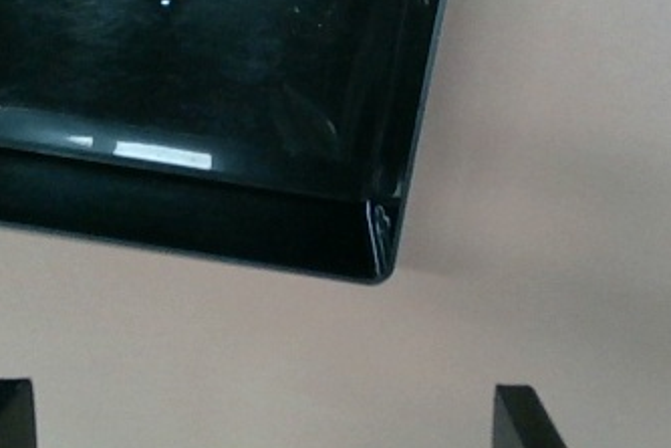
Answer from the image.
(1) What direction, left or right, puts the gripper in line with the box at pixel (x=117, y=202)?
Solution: left
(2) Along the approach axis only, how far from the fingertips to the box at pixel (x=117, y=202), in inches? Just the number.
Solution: 12.4
